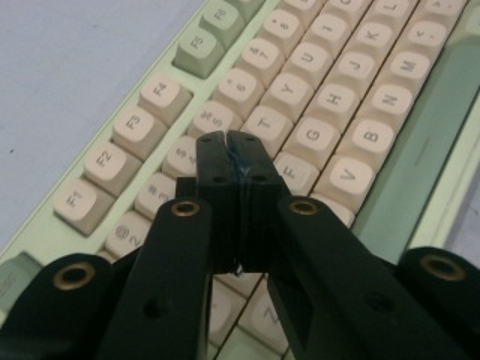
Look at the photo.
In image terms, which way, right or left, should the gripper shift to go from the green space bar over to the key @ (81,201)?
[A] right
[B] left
[B]
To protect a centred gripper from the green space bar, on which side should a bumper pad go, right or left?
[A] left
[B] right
[B]
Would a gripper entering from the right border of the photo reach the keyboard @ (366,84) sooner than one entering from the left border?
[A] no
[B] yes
[B]
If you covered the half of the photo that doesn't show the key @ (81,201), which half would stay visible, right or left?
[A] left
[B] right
[A]
